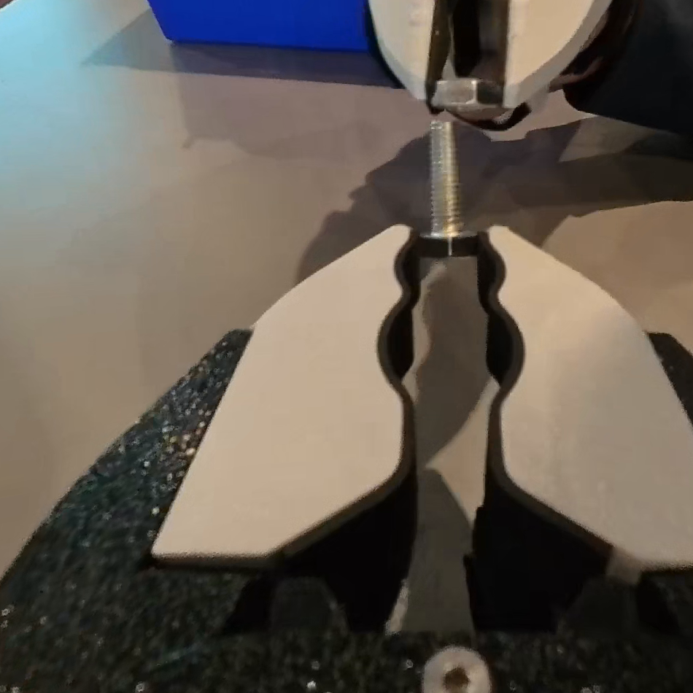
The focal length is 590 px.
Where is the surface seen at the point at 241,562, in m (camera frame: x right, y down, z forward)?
(-0.010, 0.022, 0.069)

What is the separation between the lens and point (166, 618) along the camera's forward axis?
65 millimetres

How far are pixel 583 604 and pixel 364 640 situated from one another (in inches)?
0.85

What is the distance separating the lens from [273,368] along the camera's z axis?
92 mm

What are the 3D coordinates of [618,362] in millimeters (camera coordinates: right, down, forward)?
(42, 2, 84)

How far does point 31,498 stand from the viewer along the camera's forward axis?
0.664 feet

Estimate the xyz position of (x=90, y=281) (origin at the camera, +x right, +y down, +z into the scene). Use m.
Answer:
(-0.101, -0.029, 0.262)

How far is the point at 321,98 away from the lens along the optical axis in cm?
34.0

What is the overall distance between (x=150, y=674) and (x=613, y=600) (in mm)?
44

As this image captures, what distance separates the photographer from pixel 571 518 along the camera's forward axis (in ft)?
0.219

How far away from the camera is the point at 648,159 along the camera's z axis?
266mm

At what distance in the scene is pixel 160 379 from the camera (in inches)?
8.82

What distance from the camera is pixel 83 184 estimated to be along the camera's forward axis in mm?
308

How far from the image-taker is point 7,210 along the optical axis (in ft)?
0.990
